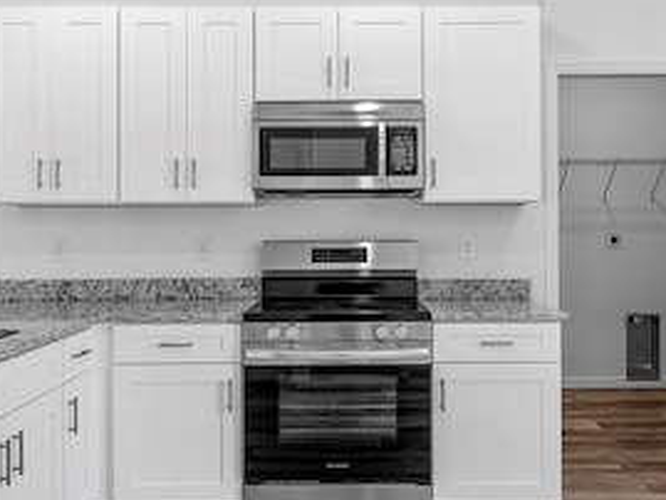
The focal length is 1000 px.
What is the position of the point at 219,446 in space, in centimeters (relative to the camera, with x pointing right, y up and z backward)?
(-46, -80, -403)

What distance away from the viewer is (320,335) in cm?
395

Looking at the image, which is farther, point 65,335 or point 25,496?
point 65,335

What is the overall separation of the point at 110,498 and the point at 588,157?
5.24 meters

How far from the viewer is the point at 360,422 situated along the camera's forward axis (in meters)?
3.93

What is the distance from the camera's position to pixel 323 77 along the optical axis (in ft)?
14.3

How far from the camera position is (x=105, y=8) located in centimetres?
440

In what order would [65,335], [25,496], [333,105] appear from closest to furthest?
[25,496], [65,335], [333,105]

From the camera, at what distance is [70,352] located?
3.57 m

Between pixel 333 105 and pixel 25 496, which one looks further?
pixel 333 105

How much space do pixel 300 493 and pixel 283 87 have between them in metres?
1.73

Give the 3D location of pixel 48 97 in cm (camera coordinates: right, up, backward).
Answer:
(-122, 65, -441)

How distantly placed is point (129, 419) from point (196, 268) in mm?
941

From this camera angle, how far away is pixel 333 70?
4.36 metres

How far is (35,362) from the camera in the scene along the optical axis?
311 cm

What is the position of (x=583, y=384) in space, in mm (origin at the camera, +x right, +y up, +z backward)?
(2009, -1084, -7859)

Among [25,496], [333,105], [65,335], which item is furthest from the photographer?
[333,105]

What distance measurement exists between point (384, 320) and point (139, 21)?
169cm

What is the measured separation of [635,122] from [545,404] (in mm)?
4623

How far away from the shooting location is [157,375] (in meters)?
4.05

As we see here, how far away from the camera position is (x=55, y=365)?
11.0 ft

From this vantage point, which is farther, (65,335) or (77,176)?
(77,176)

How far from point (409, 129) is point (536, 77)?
0.60 metres
